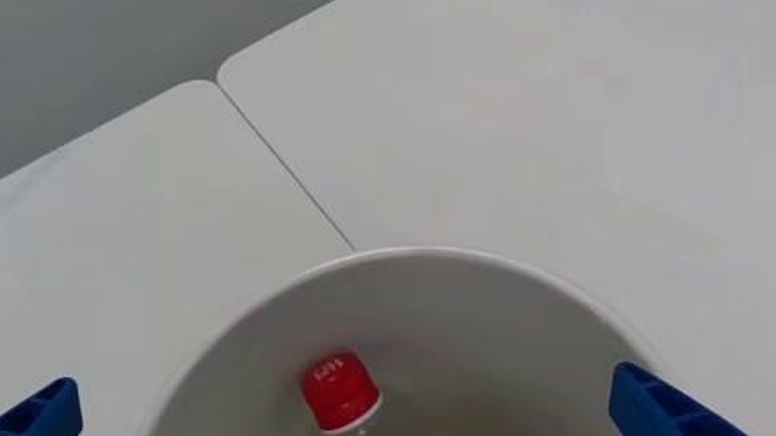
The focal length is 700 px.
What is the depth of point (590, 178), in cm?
58.9
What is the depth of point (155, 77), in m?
1.716
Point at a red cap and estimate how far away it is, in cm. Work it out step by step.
Pixel: (340, 388)
Edge pixels: (324, 360), (356, 424)
Size in the image = √((356 − 324)² + (424 − 360)²) = 72 px
True size ≈ 3.2 cm
Depth = focal length × true size / size in the image = 700 × 3.2 / 72 = 31.1 cm
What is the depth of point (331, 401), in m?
0.314
